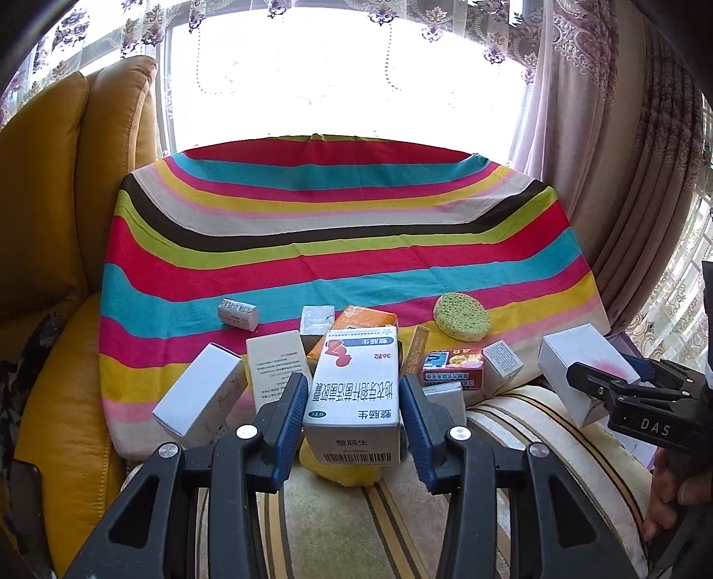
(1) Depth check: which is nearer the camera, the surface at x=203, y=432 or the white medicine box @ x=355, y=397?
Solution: the white medicine box @ x=355, y=397
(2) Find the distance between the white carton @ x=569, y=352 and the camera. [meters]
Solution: 0.165 meters
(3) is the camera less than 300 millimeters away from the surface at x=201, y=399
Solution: yes
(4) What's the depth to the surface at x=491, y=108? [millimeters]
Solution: 608 millimeters
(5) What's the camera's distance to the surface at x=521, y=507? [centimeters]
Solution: 4.7 centimeters
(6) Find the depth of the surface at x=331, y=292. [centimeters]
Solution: 35.5 centimeters
